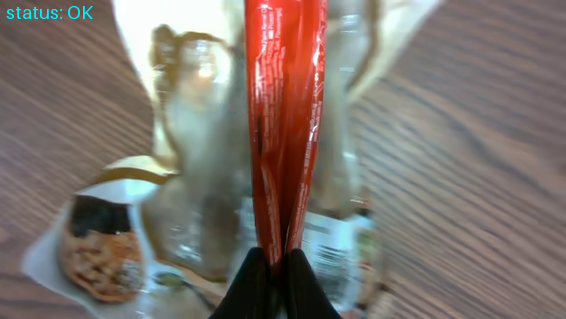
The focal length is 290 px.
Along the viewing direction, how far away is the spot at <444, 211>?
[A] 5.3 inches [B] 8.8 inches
[A]
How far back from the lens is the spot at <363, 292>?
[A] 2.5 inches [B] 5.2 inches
[B]
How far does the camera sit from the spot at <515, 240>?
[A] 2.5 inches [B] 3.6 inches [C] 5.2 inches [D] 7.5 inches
[C]
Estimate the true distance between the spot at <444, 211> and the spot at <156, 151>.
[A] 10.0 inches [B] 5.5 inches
[B]
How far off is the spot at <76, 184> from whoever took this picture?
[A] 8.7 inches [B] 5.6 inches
[B]
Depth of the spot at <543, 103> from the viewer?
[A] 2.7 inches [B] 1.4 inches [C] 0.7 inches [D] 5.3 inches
[D]
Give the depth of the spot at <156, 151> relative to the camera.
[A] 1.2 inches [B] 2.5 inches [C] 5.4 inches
[C]
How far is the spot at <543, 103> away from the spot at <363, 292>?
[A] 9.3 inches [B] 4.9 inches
[B]
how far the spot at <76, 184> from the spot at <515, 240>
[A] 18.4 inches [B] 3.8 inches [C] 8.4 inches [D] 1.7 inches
[C]
